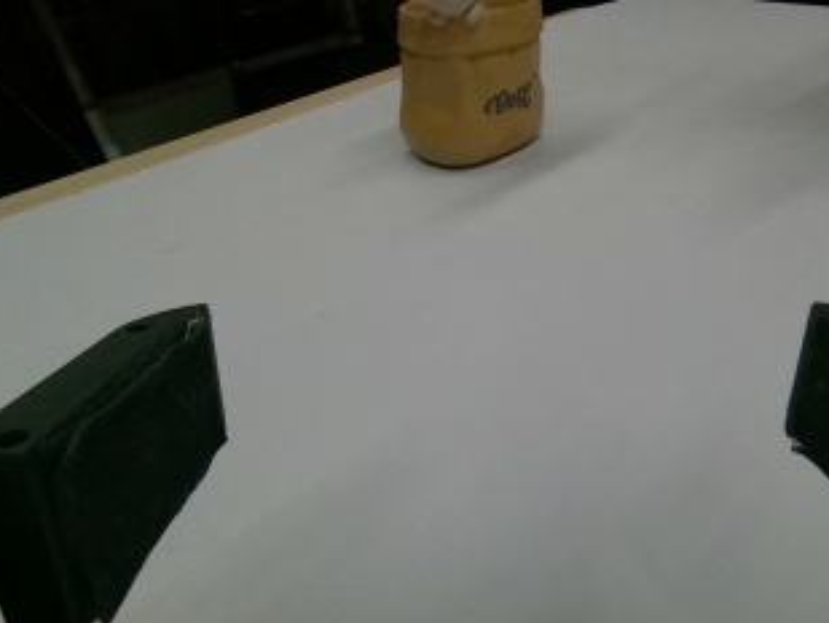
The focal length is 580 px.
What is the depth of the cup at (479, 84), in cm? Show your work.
True size ≈ 7.5 cm
Endpoints: (403, 84), (540, 84)
Apparent size = 540 - 403 = 137 px
Distance from the camera = focal length × true size / apparent size = 580 × 7.5 / 137 = 31.8 cm
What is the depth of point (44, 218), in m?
0.335
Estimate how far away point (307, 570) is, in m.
0.150
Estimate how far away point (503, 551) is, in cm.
14.9
